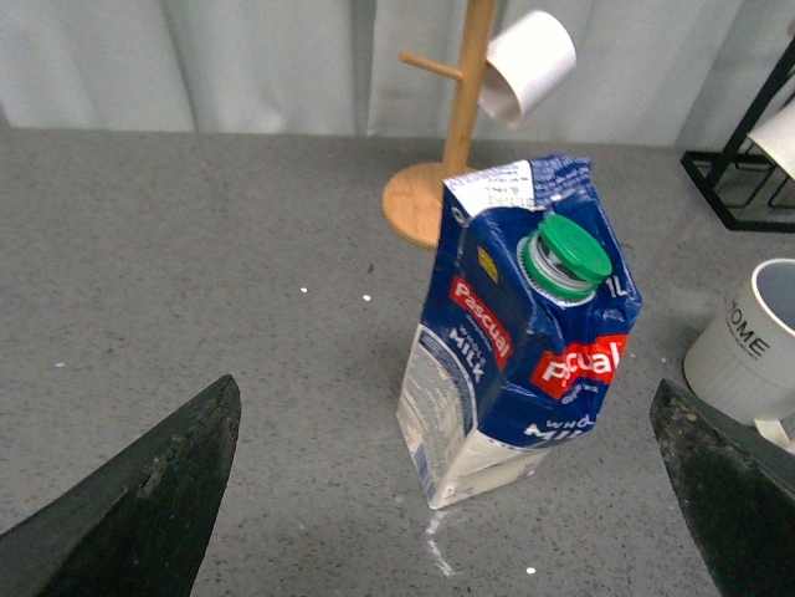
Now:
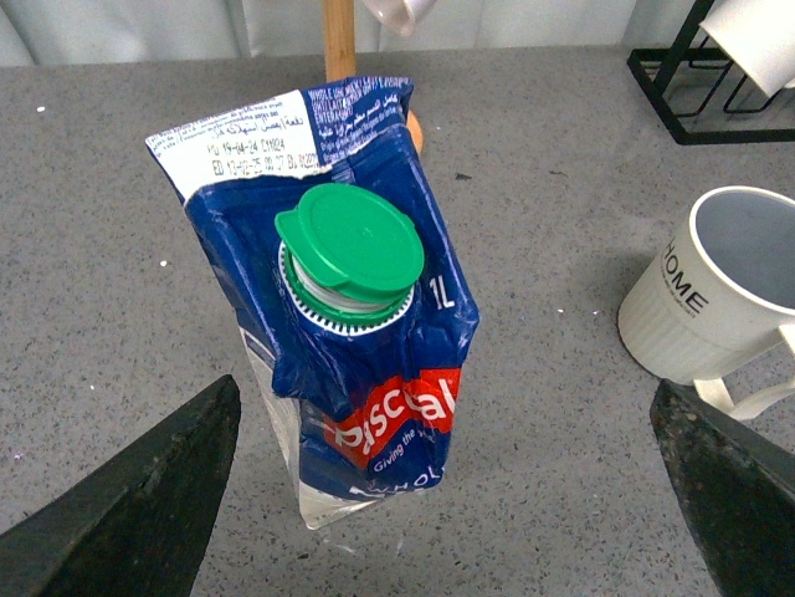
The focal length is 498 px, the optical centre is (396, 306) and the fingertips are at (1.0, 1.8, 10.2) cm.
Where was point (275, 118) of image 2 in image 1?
[515, 175]
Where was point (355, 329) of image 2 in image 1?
[566, 302]
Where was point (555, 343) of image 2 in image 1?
[631, 381]
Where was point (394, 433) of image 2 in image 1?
[572, 382]
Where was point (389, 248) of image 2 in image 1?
[593, 252]
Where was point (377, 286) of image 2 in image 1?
[594, 271]
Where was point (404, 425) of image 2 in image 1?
[576, 380]
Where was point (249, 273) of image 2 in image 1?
[512, 259]
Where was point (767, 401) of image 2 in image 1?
out of view
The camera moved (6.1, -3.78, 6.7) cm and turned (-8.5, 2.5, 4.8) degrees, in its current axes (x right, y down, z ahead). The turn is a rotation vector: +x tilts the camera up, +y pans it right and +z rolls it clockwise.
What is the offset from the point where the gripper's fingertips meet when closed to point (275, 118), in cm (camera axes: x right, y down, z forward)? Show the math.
Match in image 1: (515, 175)
Lens distortion: small
Corrected for the turn = (515, 175) rotated by (8.5, -2.5, -4.8) degrees = (483, 85)
Parallax in x = 483 − 275 = 208 px
Pixels from centre = 483 − 396 = 87 px
Depth = (focal length × move right − pixels from centre × move ahead) / parallax = (498 × 6.1 − 87 × 6.7) / 208 = (3037.8 − 582.9) / 208 = 2454.9 / 208 = 11.8 cm
Right of the camera = (x − centre x) × depth / focal length = (275 − 396) × 11.8 / 498 = -2.9 cm
Down from the camera = (y − centre y) × depth / focal length = (118 − 306) × 11.8 / 498 = -4.5 cm
Offset = (right, down, depth) − fingertips = (-2.9, -4.5, 11.8) − (1.0, 1.8, 10.2) = (-3.9, -6.3, 1.6) cm
Is that point where the fingertips would close? no
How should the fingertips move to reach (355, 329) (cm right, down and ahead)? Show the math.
Match in image 1: (566, 302)
Lens distortion: small
Corrected for the turn = (566, 302) rotated by (8.5, -2.5, -4.8) degrees = (540, 215)
Parallax in x = 540 − 355 = 185 px
Pixels from centre = 540 − 396 = 144 px
Depth = (focal length × move right − pixels from centre × move ahead) / parallax = (498 × 6.1 − 144 × 6.7) / 185 = (3037.8 − 964.8) / 185 = 2073 / 185 = 11.2 cm
Right of the camera = (x − centre x) × depth / focal length = (355 − 396) × 11.2 / 498 = -0.9 cm
Down from the camera = (y − centre y) × depth / focal length = (329 − 306) × 11.2 / 498 = 0.5 cm
Offset = (right, down, depth) − fingertips = (-0.9, 0.5, 11.2) − (1.0, 1.8, 10.2) = (-1.9, -1.3, 1.0) cm
Is that point where the fingertips would close? no
